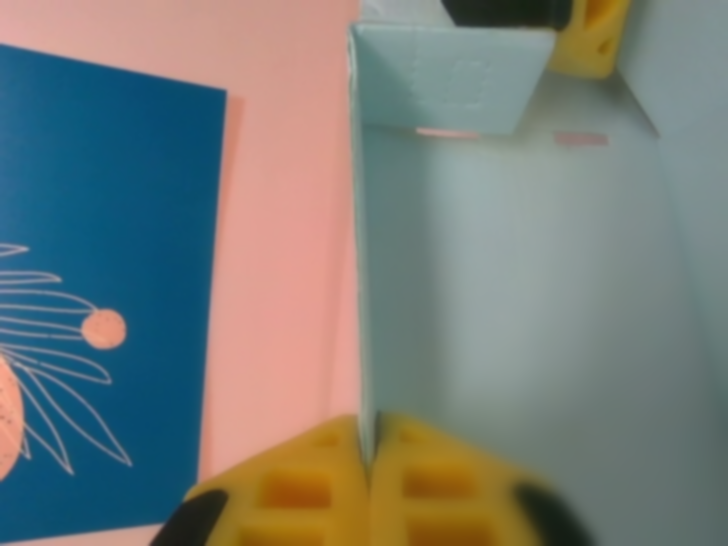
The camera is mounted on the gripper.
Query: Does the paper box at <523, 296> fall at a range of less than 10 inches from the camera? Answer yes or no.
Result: yes
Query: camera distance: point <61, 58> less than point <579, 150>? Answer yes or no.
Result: no
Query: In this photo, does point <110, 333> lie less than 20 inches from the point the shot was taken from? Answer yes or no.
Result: yes
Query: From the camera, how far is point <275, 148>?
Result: 17.2 inches
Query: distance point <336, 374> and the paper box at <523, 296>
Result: 13.1 inches
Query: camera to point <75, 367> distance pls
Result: 15.5 inches
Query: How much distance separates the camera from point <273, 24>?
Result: 16.7 inches
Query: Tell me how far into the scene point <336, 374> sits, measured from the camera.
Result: 17.9 inches
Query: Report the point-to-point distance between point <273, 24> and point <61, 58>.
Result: 7.3 inches
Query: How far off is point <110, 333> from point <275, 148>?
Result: 9.1 inches
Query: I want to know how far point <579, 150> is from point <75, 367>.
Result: 16.9 inches
